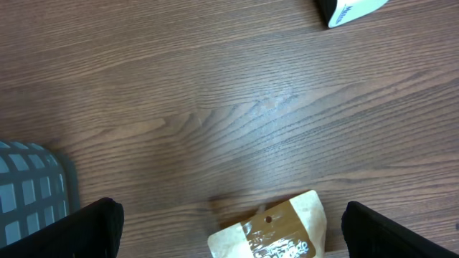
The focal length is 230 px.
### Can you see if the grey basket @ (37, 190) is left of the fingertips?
yes

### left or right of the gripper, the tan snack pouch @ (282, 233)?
right

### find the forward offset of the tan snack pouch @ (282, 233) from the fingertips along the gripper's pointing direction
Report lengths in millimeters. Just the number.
118

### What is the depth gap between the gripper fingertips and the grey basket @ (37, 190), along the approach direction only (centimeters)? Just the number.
10.8

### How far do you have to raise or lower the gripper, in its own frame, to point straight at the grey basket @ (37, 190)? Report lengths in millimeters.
down: 84

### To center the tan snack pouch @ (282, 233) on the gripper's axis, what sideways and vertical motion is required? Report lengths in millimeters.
right: 62, down: 155

